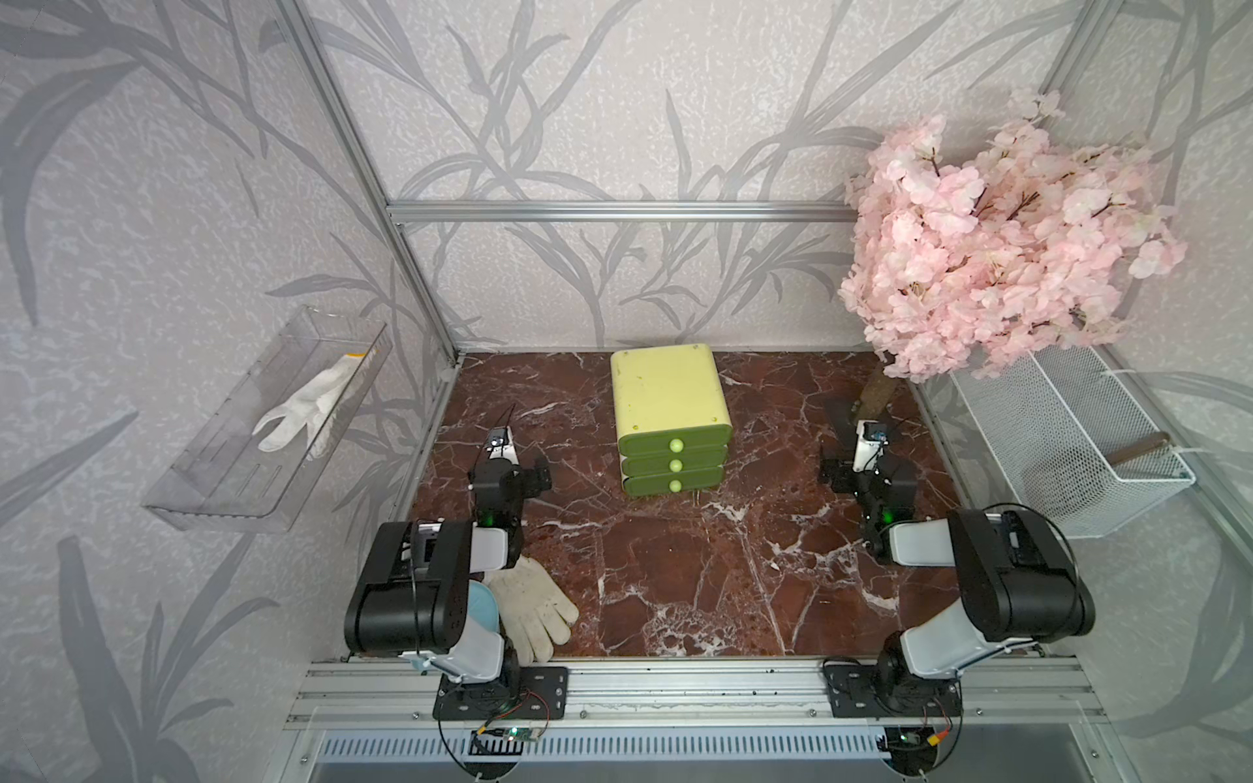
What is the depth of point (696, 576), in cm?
87.2
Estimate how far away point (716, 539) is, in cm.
91.9
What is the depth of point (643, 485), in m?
0.94
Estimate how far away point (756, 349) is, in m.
1.27
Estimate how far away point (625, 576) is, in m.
0.87
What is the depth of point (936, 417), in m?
1.16
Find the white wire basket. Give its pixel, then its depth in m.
(1068, 435), 0.645 m
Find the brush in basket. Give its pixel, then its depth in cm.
(1060, 488), 87.2 cm
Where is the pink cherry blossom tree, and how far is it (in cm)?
(968, 256), 68.1 cm
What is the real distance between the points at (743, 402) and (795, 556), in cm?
37.7
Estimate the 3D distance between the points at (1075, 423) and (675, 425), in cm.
55.2
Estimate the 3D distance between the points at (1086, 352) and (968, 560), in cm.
46.1
